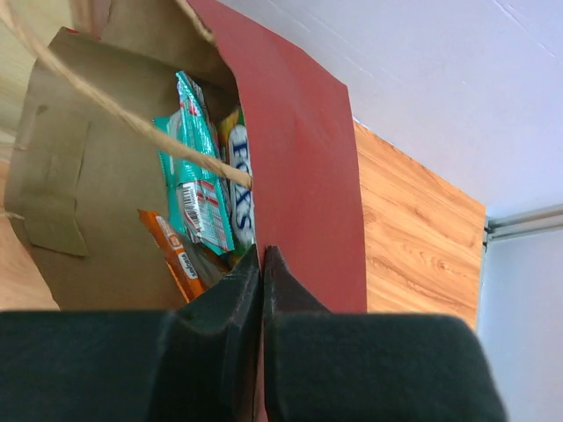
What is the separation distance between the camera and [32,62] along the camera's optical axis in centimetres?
35.6

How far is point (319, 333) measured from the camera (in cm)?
3.2

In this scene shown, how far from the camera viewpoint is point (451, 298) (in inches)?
20.85

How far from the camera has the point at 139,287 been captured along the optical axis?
1.026ft

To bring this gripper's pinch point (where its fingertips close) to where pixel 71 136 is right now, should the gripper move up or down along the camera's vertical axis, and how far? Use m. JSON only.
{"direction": "up", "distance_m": 0.088}

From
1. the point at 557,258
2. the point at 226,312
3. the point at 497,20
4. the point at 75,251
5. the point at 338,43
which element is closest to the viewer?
the point at 226,312

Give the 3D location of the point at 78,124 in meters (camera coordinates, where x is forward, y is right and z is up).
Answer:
(0.323, -0.191, 0.081)

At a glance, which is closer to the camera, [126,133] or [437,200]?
[126,133]

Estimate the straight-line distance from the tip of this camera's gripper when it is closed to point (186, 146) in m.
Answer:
0.14

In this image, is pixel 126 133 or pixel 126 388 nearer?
pixel 126 388

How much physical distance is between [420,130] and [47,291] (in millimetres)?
510

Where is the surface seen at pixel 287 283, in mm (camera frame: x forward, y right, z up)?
(99, 2, -22)

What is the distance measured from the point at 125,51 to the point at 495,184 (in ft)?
1.86

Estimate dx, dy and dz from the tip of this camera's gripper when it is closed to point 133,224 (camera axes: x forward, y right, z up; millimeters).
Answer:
(181, -135, 4)

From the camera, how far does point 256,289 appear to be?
0.320ft

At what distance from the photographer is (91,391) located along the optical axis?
29 mm

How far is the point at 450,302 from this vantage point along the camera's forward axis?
0.53 metres

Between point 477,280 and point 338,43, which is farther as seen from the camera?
point 477,280

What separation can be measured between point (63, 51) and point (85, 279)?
0.21 m

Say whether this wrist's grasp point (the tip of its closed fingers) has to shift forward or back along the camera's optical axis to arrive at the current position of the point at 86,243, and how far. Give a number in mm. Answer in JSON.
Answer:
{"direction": "forward", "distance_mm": 164}

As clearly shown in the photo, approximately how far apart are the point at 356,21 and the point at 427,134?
20.9cm

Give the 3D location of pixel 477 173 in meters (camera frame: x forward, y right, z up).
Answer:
(0.553, 0.323, 0.058)

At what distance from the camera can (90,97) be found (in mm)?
324

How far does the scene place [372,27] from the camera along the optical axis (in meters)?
0.40

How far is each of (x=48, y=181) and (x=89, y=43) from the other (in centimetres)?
12.8

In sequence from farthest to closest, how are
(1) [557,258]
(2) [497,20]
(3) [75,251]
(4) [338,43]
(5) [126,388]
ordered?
(1) [557,258] → (4) [338,43] → (2) [497,20] → (3) [75,251] → (5) [126,388]

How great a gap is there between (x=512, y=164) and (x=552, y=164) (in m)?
0.05
